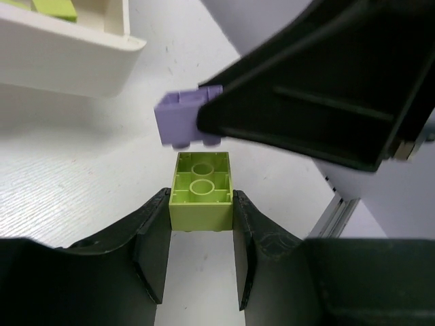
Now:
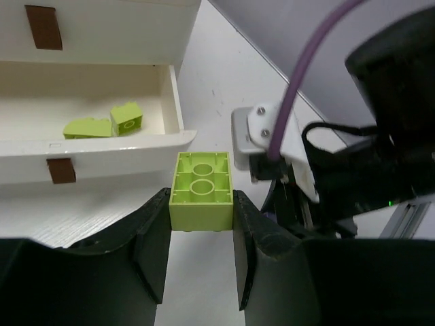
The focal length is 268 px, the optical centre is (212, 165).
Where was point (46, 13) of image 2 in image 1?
out of view
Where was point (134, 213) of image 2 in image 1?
on the gripper
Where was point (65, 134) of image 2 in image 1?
out of view
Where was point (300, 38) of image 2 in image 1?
[262, 21]
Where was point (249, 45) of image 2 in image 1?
[211, 16]
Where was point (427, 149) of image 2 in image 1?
moved
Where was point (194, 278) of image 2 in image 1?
hidden
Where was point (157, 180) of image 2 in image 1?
[85, 123]
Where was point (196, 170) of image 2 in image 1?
moved
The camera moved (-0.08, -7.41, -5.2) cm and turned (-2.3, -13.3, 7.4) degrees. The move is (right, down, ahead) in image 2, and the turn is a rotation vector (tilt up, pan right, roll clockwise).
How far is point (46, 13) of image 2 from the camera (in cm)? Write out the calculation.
In image 1: out of view, so can't triangulate
Estimated depth: about 21.1 cm
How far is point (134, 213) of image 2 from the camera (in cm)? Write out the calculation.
In image 1: it moves with the camera, so can't triangulate
Estimated depth: about 10.6 cm
